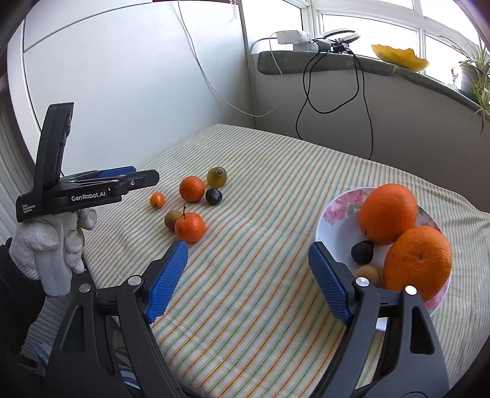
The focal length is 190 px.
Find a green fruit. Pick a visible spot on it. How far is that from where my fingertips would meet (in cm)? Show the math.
Where the fingertips would meet: pixel (247, 245), depth ≈ 12.9 cm
Green fruit: pixel (216, 176), depth ≈ 28.6 cm
Forward = object depth − fingertip depth = 28.6 − 12.9 = 15.7 cm
Right of the fingertips ≈ -4.6 cm
Down from the fingertips ≈ -6.3 cm
Distance = √(forward² + right² + down²) = √(15.7² + (-4.6)² + (-6.3)²) = 17.5 cm
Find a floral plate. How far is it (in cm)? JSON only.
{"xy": [337, 227], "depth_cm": 18.6}
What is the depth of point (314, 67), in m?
0.41
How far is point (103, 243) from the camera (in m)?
0.23
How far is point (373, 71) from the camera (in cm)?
32.1
